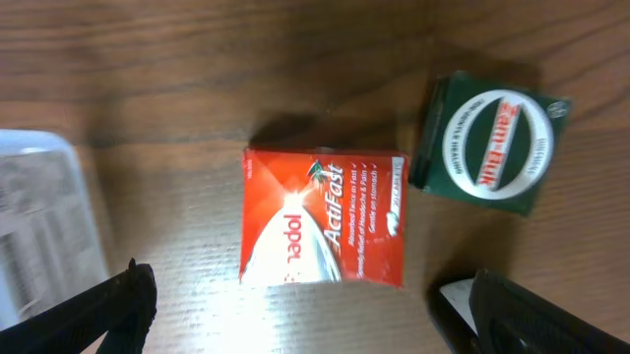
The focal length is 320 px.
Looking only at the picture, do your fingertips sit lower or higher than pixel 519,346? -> higher
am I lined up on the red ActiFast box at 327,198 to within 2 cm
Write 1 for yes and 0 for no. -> 1
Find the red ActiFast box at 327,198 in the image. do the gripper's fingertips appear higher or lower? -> lower
